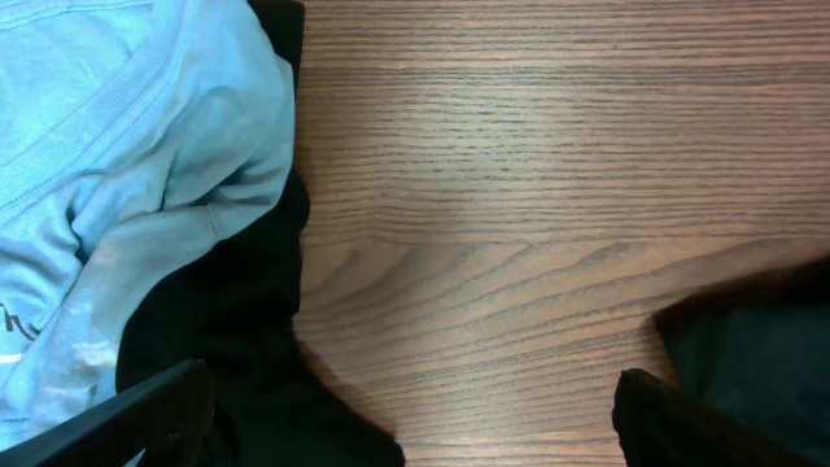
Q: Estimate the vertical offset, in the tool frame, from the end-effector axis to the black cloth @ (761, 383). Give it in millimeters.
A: 107 mm down
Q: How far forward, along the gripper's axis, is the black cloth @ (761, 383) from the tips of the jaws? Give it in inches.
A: 4.1 in
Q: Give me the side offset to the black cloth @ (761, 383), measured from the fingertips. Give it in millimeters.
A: 196 mm to the right
